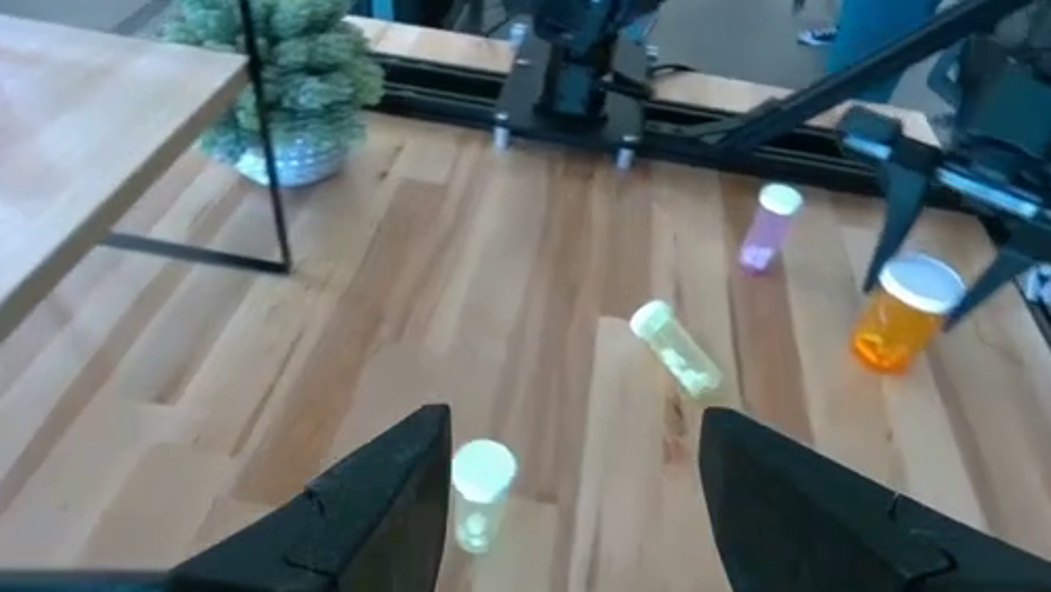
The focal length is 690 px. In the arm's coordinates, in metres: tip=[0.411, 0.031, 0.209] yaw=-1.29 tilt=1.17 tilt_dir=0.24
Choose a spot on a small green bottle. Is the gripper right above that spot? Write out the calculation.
Small green bottle: at (479, 496)
Where the gripper would land: below the picture
Gap right in the picture ≈ -0.015 m
Gap up in the picture ≈ 0.091 m
Picture right, in the arm's axes = (cos(yaw), sin(yaw)) = (cos(-1.29), sin(-1.29)) = (0.277, -0.961)
Picture up, in the arm's axes = (-sin(yaw), cos(yaw)) = (0.961, 0.277)
Move = gap right * picture right + gap up * picture up = -0.015 * (0.277, -0.961) + 0.091 * (0.961, 0.277) = (0.083, 0.040) m
Goal = tip + move = (0.411, 0.031) + (0.083, 0.040) = (0.494, 0.071) m
Length of the move = sqrt(0.083^2 + 0.040^2) = 0.092 m
Lined up (within 0.02 m)? 0.092 >= 0.02, so no
